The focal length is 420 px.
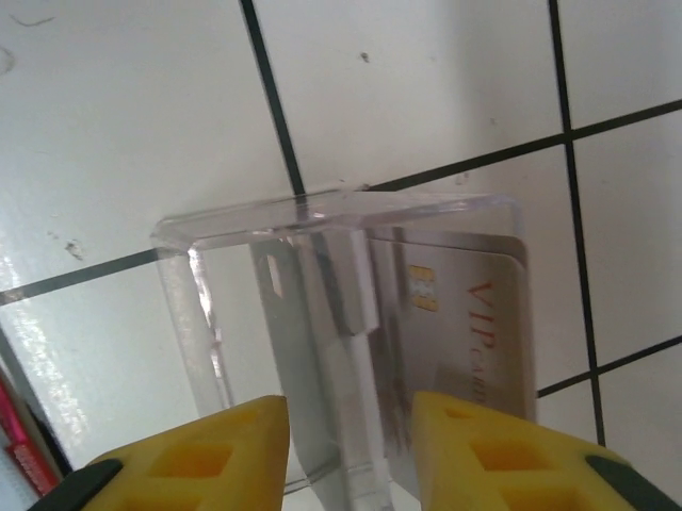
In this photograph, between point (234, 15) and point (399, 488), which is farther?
point (399, 488)

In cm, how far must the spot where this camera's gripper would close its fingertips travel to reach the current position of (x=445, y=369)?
2.7

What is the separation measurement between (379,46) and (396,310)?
83 mm

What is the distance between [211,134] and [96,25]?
41mm

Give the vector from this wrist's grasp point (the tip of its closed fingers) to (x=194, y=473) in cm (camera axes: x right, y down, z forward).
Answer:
(-2.7, 0.2, -2.1)

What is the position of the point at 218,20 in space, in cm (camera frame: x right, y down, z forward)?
(-3.5, -7.0, 12.1)

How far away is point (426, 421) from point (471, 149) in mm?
101

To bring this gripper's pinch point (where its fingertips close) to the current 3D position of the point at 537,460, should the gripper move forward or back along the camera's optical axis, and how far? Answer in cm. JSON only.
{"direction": "back", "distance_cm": 2.8}

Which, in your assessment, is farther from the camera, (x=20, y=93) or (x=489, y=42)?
(x=489, y=42)

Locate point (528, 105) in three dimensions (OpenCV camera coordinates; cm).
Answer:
(6.6, -5.4, 14.7)

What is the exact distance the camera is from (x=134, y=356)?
13.6 cm

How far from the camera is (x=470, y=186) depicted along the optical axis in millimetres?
148

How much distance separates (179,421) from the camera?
0.144 metres

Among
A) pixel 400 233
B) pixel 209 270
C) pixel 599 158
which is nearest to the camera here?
pixel 400 233

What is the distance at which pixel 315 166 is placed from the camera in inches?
5.35

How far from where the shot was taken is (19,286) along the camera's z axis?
125mm

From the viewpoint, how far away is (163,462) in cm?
6.5

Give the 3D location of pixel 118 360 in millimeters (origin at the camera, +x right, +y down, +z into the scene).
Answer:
(-72, 33, 135)

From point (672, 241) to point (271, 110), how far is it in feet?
0.554

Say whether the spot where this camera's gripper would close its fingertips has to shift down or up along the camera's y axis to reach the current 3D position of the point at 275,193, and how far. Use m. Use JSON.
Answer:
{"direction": "up", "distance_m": 0.056}

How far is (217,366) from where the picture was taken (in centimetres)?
14.2

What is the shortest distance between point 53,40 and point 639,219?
8.25 inches

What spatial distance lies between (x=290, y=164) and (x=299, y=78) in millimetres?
26

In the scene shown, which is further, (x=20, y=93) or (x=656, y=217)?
(x=656, y=217)

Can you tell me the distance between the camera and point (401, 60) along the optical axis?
0.441ft

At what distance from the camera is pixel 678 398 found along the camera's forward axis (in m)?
0.191

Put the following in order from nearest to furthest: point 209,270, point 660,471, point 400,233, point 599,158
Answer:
point 400,233 → point 209,270 → point 599,158 → point 660,471
